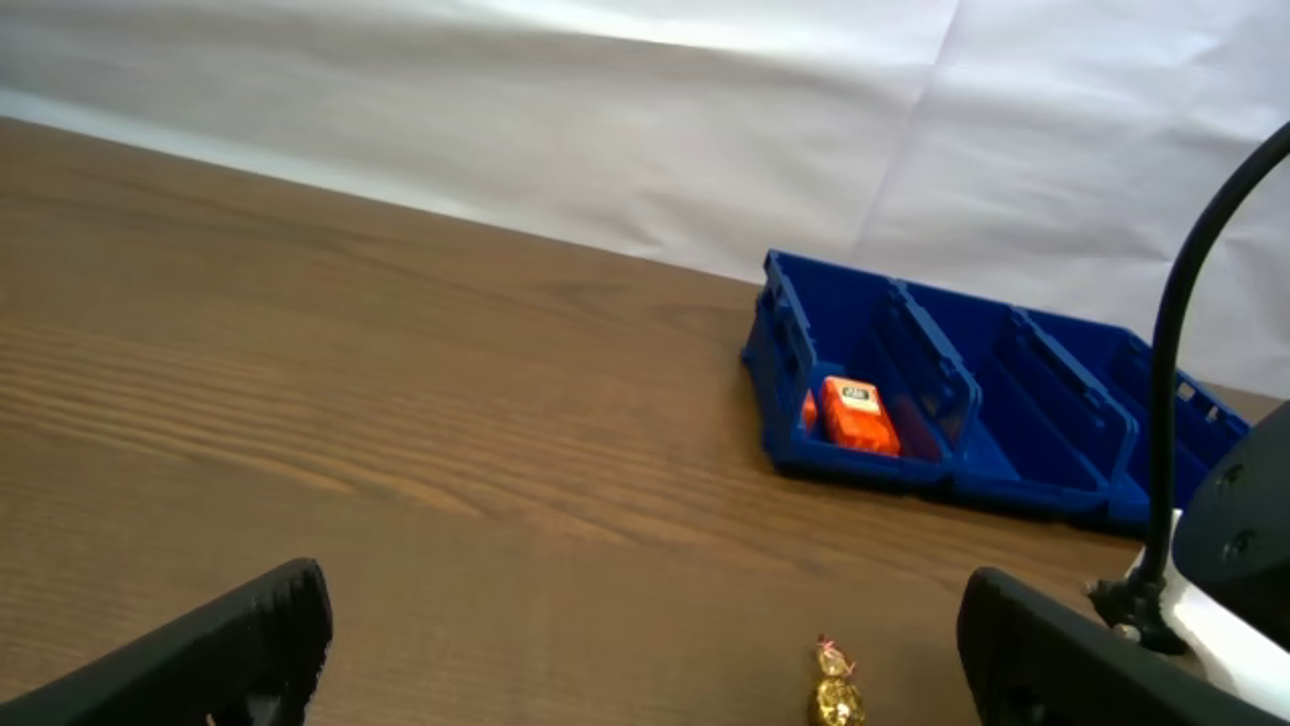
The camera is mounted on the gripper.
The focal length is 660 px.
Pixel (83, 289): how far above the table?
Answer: approximately 0 millimetres
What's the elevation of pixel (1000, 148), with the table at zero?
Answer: approximately 171 millimetres
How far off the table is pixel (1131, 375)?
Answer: approximately 63 millimetres
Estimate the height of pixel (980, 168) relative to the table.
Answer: approximately 152 millimetres
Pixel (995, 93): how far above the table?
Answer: approximately 210 millimetres
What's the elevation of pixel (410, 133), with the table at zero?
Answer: approximately 67 millimetres
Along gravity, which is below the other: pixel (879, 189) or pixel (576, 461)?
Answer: pixel (576, 461)
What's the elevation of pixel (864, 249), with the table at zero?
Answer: approximately 61 millimetres
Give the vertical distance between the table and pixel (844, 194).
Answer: approximately 105 millimetres
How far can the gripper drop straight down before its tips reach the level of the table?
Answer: approximately 165 millimetres
